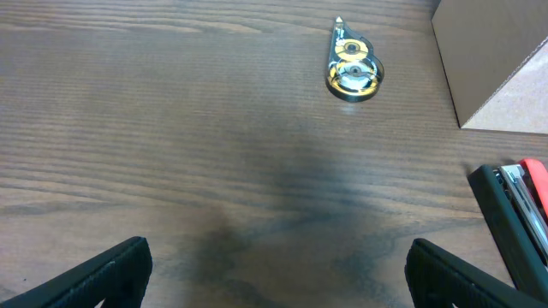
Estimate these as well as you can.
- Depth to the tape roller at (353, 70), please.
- 22.9 centimetres
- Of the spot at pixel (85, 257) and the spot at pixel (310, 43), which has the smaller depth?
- the spot at pixel (85, 257)
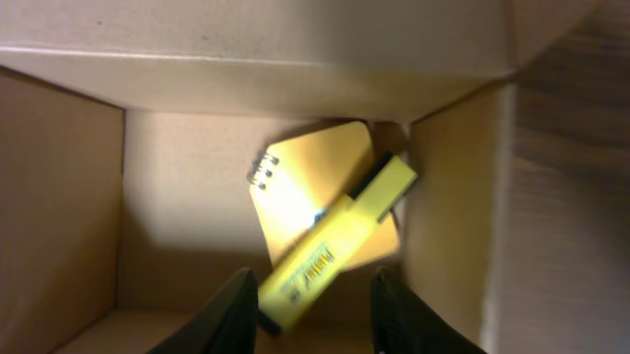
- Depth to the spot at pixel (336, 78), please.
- 11.6 centimetres
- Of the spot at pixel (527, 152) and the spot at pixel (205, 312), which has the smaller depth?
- the spot at pixel (205, 312)
